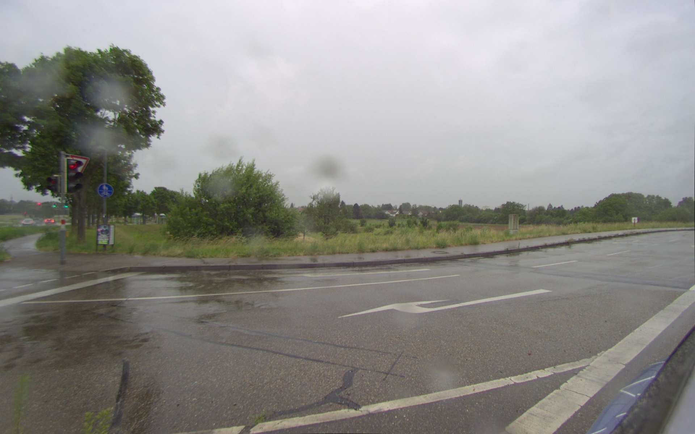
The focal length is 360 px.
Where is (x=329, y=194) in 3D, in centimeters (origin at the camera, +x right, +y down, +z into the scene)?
(-178, -237, 4822)

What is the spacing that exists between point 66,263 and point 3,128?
26.0 feet

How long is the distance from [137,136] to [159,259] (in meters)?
8.71

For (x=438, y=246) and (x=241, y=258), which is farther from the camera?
(x=438, y=246)

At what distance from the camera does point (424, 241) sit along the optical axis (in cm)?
1712

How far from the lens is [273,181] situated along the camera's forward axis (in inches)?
995

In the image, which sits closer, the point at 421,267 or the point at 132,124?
the point at 421,267

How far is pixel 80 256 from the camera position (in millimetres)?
13626

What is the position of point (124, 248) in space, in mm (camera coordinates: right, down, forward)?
(-10592, 1648, 17443)

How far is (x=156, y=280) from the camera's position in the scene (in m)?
8.91

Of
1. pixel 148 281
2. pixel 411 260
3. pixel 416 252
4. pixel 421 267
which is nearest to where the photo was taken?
pixel 148 281

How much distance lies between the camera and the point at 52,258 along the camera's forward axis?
13282 millimetres

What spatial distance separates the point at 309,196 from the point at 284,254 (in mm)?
35642

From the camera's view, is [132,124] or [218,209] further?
[218,209]

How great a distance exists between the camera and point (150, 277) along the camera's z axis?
9646 millimetres

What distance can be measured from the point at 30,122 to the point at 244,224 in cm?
1142

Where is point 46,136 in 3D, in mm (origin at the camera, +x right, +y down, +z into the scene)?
(-12352, -3066, 14956)

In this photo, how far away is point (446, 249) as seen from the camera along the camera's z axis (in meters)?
15.2

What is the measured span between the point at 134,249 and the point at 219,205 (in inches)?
186

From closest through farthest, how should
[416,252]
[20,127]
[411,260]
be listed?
[411,260]
[416,252]
[20,127]

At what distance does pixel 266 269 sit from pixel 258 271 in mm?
308

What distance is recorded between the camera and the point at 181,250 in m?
14.2

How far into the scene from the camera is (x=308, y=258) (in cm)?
1412
